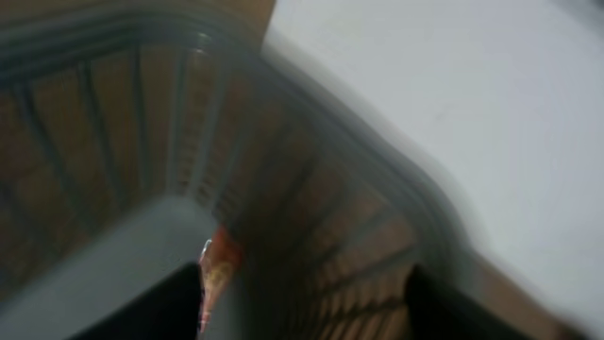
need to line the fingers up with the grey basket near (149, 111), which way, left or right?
The answer is left.
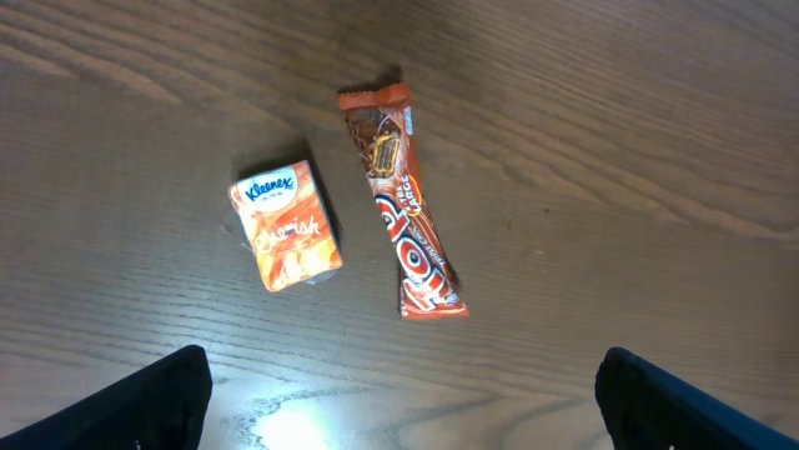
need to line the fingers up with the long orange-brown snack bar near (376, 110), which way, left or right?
The answer is left.
